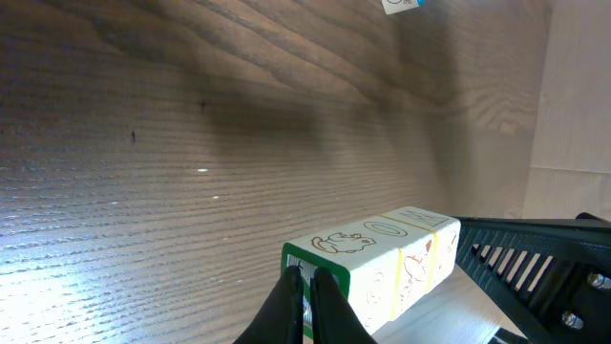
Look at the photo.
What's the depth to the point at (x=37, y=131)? around 0.121m
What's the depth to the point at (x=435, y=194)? around 0.384m
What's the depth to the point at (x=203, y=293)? around 0.180m
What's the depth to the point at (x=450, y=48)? around 0.359m
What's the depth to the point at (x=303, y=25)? around 0.206m
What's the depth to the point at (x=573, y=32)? around 0.665m
